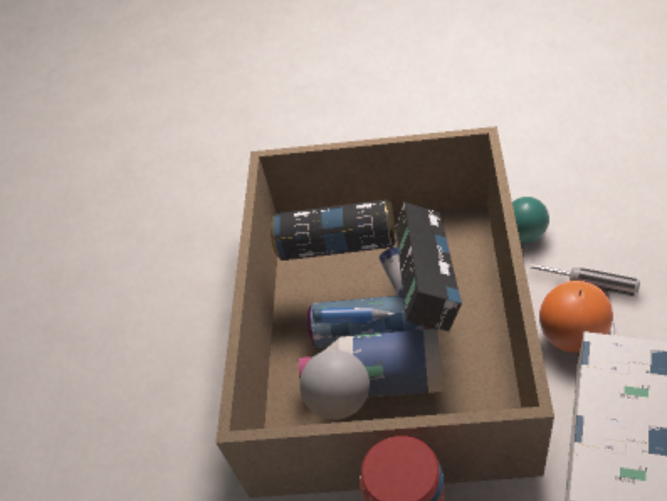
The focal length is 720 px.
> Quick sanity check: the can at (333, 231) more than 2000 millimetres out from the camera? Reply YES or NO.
NO
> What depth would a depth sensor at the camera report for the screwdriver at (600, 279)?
815 millimetres
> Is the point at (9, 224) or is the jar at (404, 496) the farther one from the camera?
the point at (9, 224)
